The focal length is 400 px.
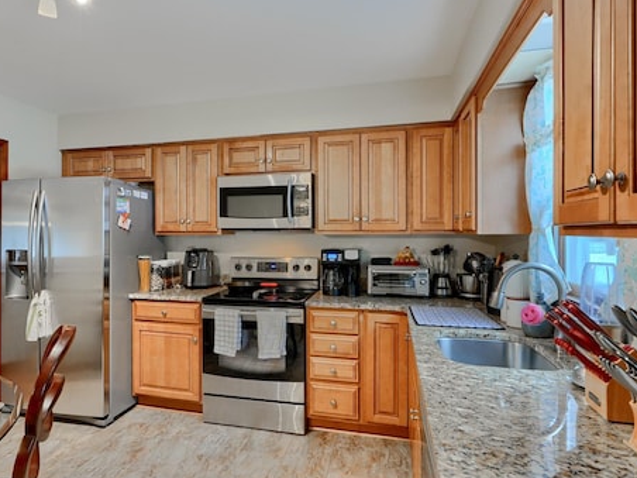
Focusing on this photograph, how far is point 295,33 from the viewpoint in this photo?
207 centimetres

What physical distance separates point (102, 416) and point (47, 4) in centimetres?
252

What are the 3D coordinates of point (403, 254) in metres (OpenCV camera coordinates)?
(0.62, 0.11, 3.09)

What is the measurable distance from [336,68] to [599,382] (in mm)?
2164

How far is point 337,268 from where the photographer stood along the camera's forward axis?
9.82ft

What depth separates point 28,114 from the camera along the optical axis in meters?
2.96

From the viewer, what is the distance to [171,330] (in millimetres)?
2848

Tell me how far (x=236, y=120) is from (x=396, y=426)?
2.46m

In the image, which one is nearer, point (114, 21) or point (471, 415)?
point (471, 415)

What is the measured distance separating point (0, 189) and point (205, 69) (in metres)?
1.81

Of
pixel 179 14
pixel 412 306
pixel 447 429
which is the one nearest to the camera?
pixel 447 429

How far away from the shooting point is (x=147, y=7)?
1.74 metres

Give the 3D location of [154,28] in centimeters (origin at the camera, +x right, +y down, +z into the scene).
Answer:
(-85, -109, 193)

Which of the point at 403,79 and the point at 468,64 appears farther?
the point at 403,79

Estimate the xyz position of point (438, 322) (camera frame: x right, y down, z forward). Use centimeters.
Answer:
(60, 42, 212)

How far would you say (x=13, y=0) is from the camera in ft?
5.31

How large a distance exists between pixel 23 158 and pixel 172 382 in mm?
2148

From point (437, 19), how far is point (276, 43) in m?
0.83

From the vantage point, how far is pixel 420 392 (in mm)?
1334

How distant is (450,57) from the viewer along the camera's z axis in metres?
2.49

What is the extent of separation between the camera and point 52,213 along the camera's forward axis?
2603mm

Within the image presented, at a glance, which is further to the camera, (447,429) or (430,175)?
(430,175)

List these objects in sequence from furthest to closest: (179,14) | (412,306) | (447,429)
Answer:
(412,306) > (179,14) > (447,429)
